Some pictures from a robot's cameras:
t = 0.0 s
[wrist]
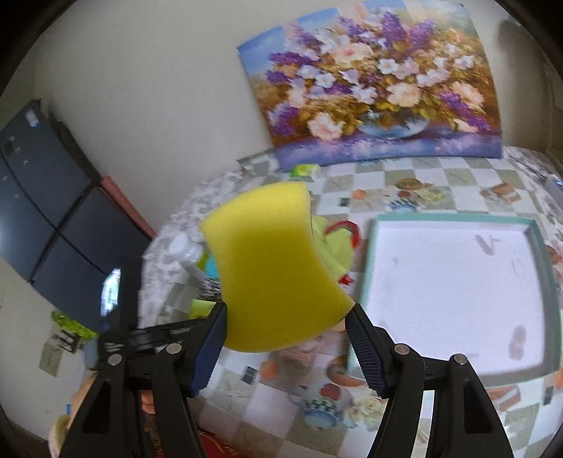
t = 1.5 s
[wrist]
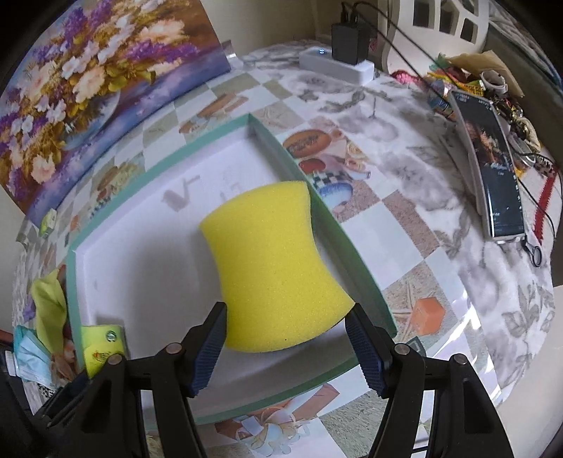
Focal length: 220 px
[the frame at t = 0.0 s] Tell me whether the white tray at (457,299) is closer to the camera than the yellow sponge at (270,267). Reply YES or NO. NO
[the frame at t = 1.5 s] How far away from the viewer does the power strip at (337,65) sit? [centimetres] Approximately 22.4 cm.
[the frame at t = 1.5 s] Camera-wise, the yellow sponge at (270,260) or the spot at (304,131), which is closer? The yellow sponge at (270,260) sits closer.
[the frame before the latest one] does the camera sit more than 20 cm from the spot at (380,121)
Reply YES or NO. YES
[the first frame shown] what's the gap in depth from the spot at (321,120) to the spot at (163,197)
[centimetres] The spot at (163,197) sits 67.7 cm further back.
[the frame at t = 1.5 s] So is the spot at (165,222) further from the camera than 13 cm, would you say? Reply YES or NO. YES
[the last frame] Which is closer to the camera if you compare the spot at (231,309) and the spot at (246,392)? Pretty sure it's the spot at (231,309).
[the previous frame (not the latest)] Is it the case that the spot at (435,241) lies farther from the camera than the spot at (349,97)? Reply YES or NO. NO
